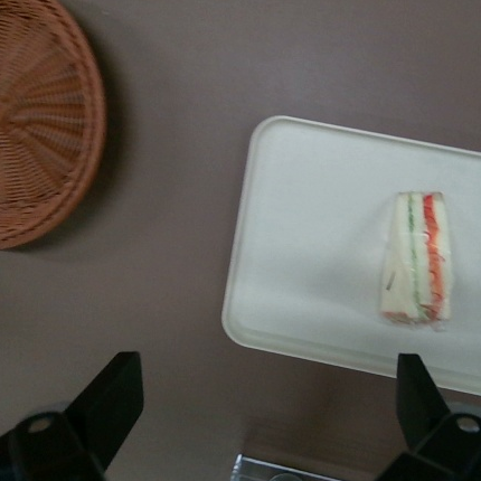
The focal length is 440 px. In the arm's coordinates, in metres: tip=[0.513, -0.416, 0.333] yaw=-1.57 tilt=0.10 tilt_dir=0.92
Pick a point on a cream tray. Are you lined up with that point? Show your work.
Cream tray: at (313, 236)
Spot straight below the gripper: (317, 235)
Offset right in the image ≈ -0.003 m
Offset up in the image ≈ -0.001 m
Image right, in the arm's axes = (cos(yaw), sin(yaw)) = (cos(-1.57), sin(-1.57)) = (0.001, -1.000)
Image up, in the arm's axes = (-sin(yaw), cos(yaw)) = (1.000, 0.001)
Move = offset right × image right + offset up × image up = -0.003 × (0.001, -1.000) + (-0.001) × (1.000, 0.001) = (-0.001, 0.003) m
Goal = tip + move = (0.513, -0.416) + (-0.001, 0.003) = (0.512, -0.413) m
Distance to move = √((-0.001)² + 0.003²) = 0.003 m
Lined up (within 0.02 m)? 0.003 < 0.02, so yes
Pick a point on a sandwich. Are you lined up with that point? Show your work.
Sandwich: at (418, 258)
Spot straight below the gripper: (317, 235)
Offset right in the image ≈ 0.104 m
Offset up in the image ≈ -0.015 m
Image right, in the arm's axes = (cos(yaw), sin(yaw)) = (cos(-1.57), sin(-1.57)) = (0.001, -1.000)
Image up, in the arm's axes = (-sin(yaw), cos(yaw)) = (1.000, 0.001)
Move = offset right × image right + offset up × image up = 0.104 × (0.001, -1.000) + (-0.015) × (1.000, 0.001) = (-0.015, -0.104) m
Goal = tip + move = (0.513, -0.416) + (-0.015, -0.104) = (0.498, -0.520) m
Distance to move = √((-0.015)² + (-0.104)²) = 0.105 m
Lined up (within 0.02 m)? 0.105 ≥ 0.02, so no
